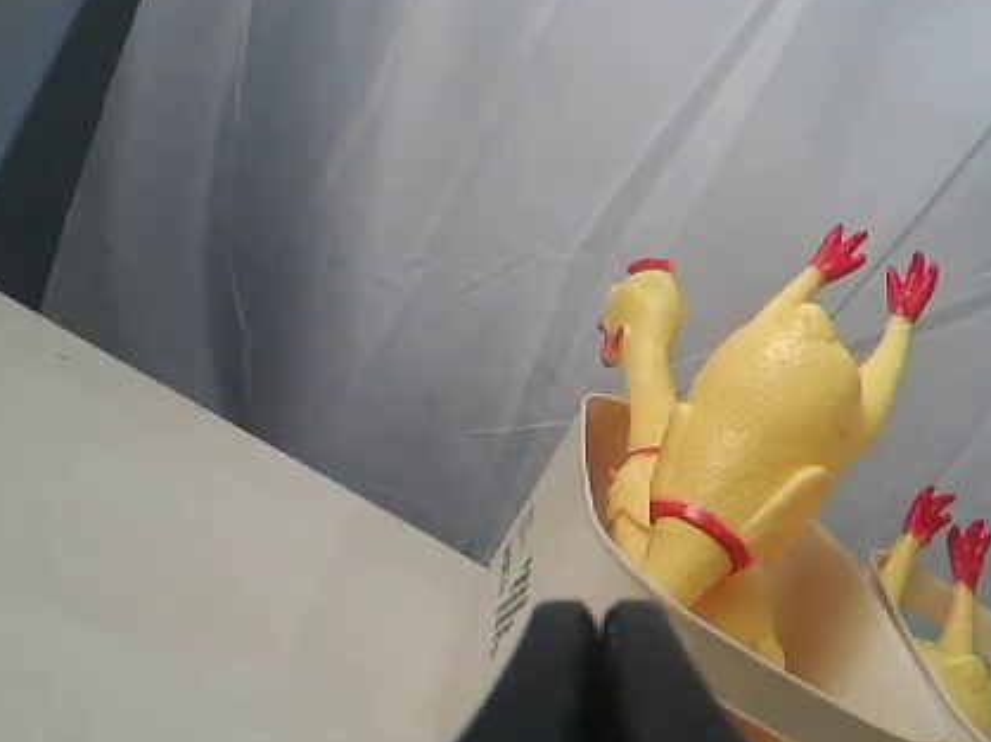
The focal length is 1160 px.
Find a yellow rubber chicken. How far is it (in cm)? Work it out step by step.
Location: (778, 413)
Endpoints: (712, 358), (848, 465)
Apparent size = √((848 - 712)² + (465 - 358)²) = 173 px
Physical size ≈ 8.1 cm
Distance from the camera = focal length · physical size / apparent size = 1160 · 8.1 / 173 = 54.3 cm
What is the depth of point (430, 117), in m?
0.815
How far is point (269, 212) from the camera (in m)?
0.886
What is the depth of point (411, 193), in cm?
83.3
